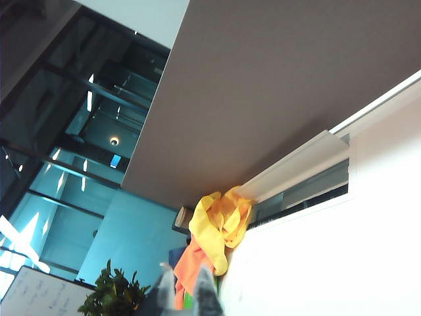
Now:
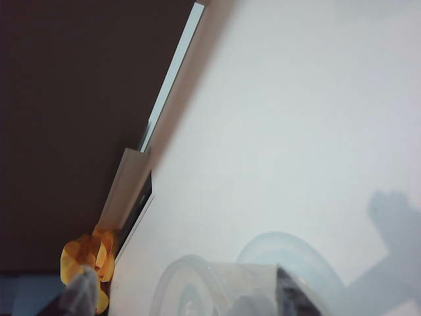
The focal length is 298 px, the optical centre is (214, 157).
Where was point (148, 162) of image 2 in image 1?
[341, 153]
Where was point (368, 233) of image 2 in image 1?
out of view
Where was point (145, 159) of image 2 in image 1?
[338, 148]
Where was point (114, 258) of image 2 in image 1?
[246, 228]
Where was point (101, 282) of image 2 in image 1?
[225, 246]
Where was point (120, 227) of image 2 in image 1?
[259, 200]
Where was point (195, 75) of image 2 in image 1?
out of view
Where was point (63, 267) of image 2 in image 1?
[196, 218]
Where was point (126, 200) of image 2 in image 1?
[283, 179]
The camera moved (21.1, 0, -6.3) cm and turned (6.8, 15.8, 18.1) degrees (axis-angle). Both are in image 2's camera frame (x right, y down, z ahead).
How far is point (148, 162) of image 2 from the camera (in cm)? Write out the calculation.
In image 1: (341, 153)
Lens distortion: small
Corrected for the turn = (341, 153) rotated by (-6.8, -15.8, -18.1) degrees = (252, 163)
Shift in x = 252 - 148 = 104 px
Pixels from centre = 252 - 214 = 38 px
Depth = (focal length · move right - pixels from centre · move ahead) / shift = (298 · 21.1 - 38 · (-6.3)) / 104 = (6287.8 - (-239.4)) / 104 = 6527.2 / 104 = 62.8 cm
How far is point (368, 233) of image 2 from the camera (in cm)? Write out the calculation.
In image 1: out of view, so can't triangulate
Depth ≈ 16.9 cm
